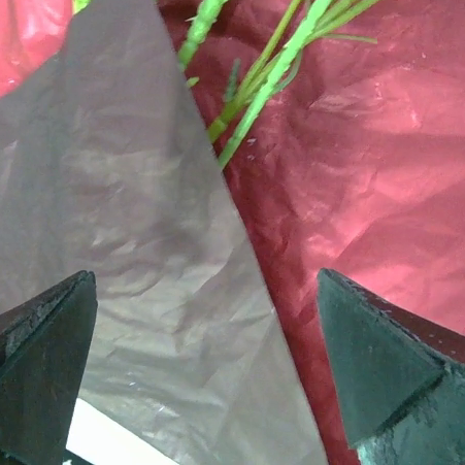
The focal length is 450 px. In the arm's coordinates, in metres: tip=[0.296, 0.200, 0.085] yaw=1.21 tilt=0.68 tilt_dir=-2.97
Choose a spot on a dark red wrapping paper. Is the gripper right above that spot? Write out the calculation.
Dark red wrapping paper: at (433, 173)
Where the gripper would land: (245, 238)
Error right in the picture ≈ 0.070 m
Error up in the picture ≈ 0.026 m
Picture right, in the arm's axes = (cos(yaw), sin(yaw)) = (cos(1.21), sin(1.21)) = (0.353, 0.936)
Picture up, in the arm's axes = (-sin(yaw), cos(yaw)) = (-0.936, 0.353)
Move = error right × picture right + error up × picture up = 0.070 × (0.353, 0.936) + 0.026 × (-0.936, 0.353) = (0.000, 0.075) m
Goal = tip + move = (0.296, 0.200) + (0.000, 0.075) = (0.296, 0.275) m
Distance to move = √(0.000² + 0.075²) = 0.075 m
Lined up (within 0.02 m)? 0.075 ≥ 0.02, so no
